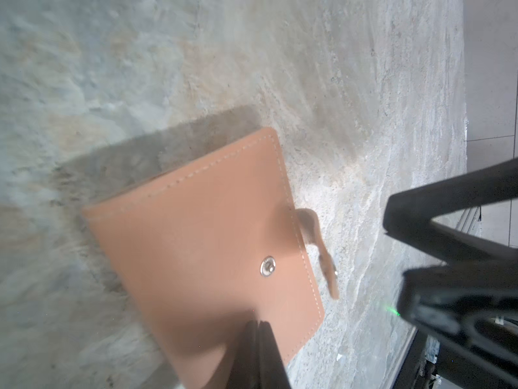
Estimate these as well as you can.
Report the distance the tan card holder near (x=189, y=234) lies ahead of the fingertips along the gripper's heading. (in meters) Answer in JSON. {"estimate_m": 0.008}
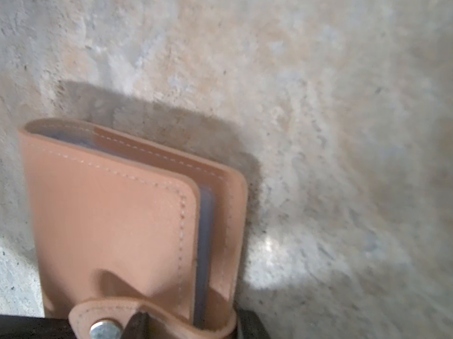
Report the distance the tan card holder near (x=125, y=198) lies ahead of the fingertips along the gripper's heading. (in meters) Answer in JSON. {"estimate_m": 0.018}
